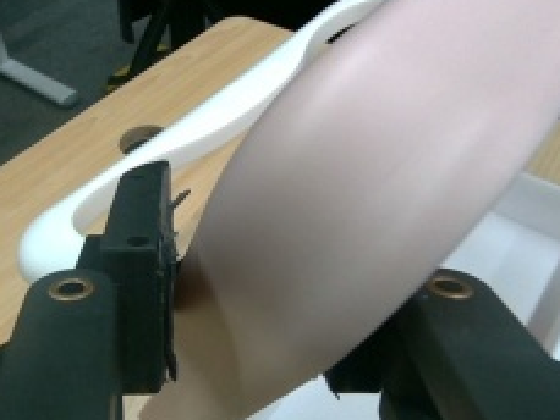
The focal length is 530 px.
(1) What's the distance from my viewpoint to the nearby lid located at column 412, row 147?
a. 3.3 centimeters
b. 6.6 centimeters
Solution: b.
(2) Range to point column 429, row 130?
a. 6.6 centimeters
b. 3.8 centimeters
c. 1.2 centimeters
d. 2.1 centimeters
Solution: a.
(3) What's the range from the camera to point column 551, row 194?
a. 52.5 centimeters
b. 14.5 centimeters
c. 27.6 centimeters
d. 100.0 centimeters
Solution: c.
